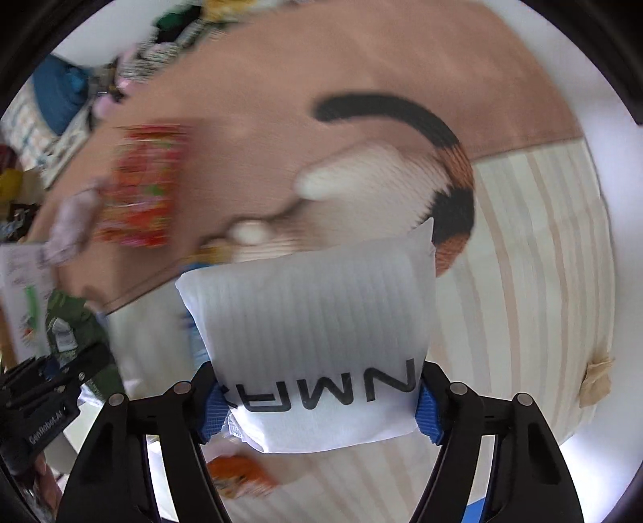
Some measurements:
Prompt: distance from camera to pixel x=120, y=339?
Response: 19.5 centimetres

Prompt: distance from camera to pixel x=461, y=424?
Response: 5.5 centimetres

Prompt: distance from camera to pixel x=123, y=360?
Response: 19.9 centimetres

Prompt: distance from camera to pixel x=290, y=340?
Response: 8.5 centimetres

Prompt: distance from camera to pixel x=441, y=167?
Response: 15.3 centimetres

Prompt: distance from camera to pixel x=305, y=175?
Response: 16.3 centimetres

